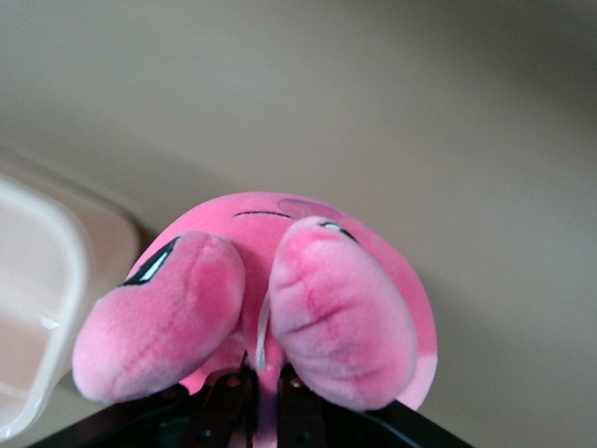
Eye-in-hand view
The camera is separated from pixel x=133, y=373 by 0.099 m.
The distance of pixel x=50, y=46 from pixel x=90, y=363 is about 0.468 m.
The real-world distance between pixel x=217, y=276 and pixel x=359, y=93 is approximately 0.340 m.
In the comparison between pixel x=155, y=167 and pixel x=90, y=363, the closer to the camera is pixel x=90, y=363.
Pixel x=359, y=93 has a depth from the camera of 0.402 m.
